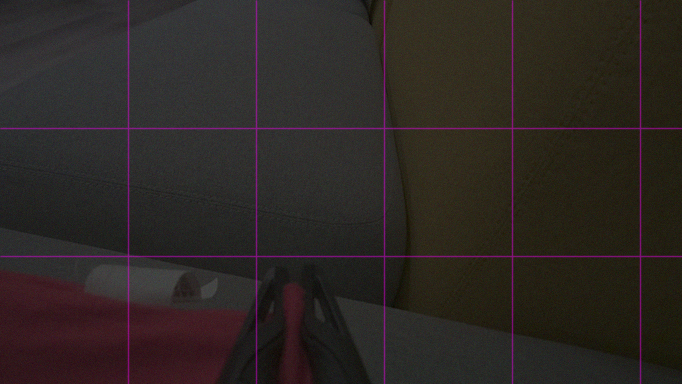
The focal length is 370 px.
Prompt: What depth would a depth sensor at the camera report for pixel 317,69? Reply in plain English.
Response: Somewhere near 26.3in.

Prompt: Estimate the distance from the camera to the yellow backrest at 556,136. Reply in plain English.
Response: Looks like 10.8in.

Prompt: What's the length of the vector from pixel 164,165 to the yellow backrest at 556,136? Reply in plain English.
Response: About 13.3in.

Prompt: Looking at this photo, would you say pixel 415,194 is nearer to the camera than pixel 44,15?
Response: Yep.

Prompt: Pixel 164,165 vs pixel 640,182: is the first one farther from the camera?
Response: Yep.

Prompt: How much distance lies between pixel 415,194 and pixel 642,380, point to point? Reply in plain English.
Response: ~10.5in

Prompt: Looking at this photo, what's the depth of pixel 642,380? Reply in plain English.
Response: 10.1in from the camera.

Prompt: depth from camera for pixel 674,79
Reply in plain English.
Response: Depth: 9.2in.

